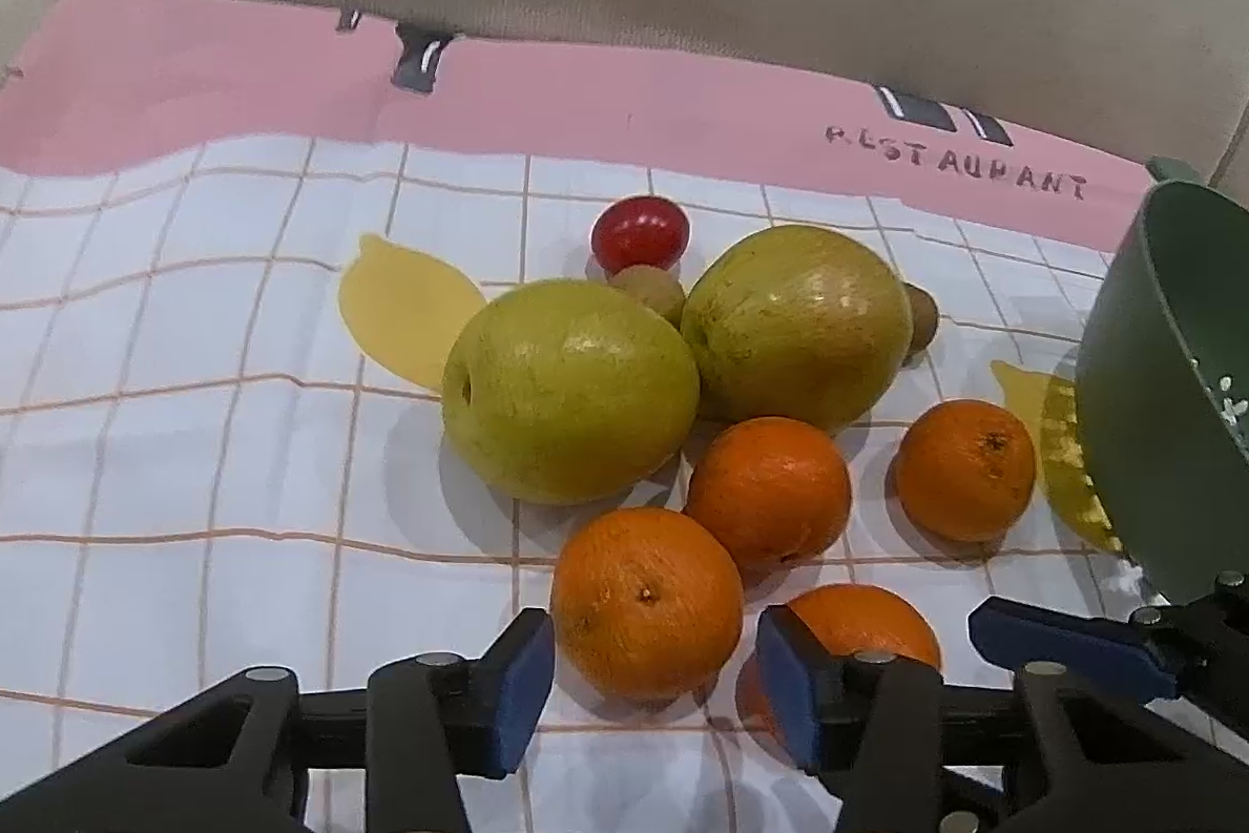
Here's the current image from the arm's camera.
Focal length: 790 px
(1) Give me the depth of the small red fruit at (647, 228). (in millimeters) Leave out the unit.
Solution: 253
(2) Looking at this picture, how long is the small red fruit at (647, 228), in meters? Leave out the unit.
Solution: 0.033
